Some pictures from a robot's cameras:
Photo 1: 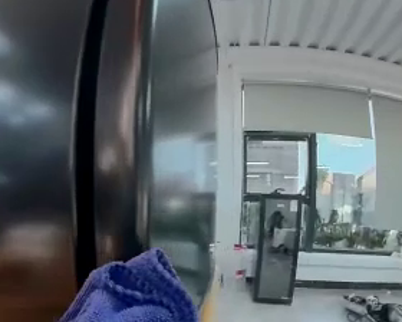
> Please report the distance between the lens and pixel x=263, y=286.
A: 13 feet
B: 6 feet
B
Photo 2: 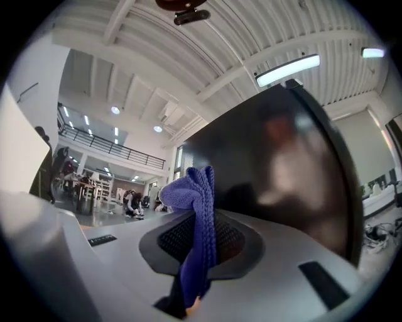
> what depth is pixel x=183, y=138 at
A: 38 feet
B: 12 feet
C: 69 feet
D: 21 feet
D
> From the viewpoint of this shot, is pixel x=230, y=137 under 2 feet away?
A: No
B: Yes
B
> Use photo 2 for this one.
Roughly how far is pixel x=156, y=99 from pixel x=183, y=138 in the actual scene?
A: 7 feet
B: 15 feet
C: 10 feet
C
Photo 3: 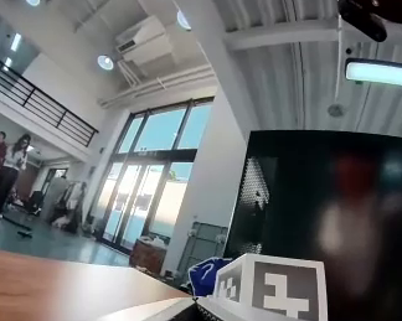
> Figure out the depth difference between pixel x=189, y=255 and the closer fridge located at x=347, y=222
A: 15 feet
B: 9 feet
B
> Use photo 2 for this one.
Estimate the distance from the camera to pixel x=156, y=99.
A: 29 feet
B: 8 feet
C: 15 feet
C
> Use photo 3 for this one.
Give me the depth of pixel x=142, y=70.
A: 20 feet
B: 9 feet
A
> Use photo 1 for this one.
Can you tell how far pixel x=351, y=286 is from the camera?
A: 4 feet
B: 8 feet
B
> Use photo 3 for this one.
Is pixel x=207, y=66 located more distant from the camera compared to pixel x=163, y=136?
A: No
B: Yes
A
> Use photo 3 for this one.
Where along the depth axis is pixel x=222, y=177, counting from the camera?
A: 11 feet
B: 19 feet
A
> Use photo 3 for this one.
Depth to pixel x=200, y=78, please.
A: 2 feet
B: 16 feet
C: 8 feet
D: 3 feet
B
